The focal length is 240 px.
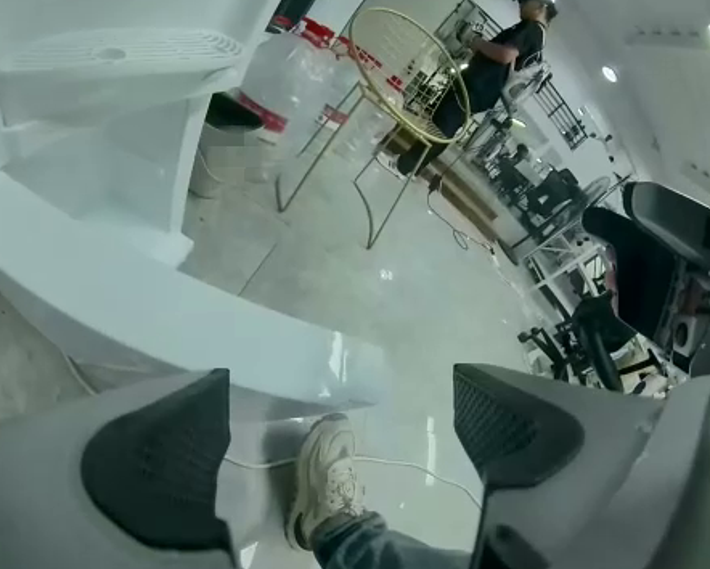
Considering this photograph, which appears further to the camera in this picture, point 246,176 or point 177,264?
point 246,176

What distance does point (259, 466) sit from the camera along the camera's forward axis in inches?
14.78

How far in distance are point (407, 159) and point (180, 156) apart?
1582mm

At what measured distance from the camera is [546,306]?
289.0 cm

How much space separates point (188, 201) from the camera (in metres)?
0.54

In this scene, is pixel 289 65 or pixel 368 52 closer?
pixel 289 65

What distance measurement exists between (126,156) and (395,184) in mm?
1513

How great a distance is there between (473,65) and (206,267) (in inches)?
70.81

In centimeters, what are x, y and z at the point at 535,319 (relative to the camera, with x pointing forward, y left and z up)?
(210.9, -176.7, -37.3)

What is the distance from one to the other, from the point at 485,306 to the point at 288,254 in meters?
1.25

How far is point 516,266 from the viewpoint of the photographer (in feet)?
9.00

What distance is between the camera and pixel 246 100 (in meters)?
0.53

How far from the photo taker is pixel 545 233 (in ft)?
10.30

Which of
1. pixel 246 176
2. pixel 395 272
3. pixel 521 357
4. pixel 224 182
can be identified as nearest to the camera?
pixel 224 182

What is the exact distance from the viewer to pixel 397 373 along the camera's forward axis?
705mm

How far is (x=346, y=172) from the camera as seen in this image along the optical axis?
1.18 meters

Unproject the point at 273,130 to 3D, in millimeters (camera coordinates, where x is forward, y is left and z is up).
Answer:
(605, 237, 450)

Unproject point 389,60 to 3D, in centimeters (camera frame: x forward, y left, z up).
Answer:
(103.0, -21.6, 125.0)

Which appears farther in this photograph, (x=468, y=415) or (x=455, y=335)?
(x=455, y=335)

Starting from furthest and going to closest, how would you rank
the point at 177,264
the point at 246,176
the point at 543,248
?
the point at 543,248 > the point at 246,176 > the point at 177,264

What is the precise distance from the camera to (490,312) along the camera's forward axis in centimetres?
139.9

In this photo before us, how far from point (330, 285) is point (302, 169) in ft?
1.85

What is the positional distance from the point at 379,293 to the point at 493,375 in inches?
30.45
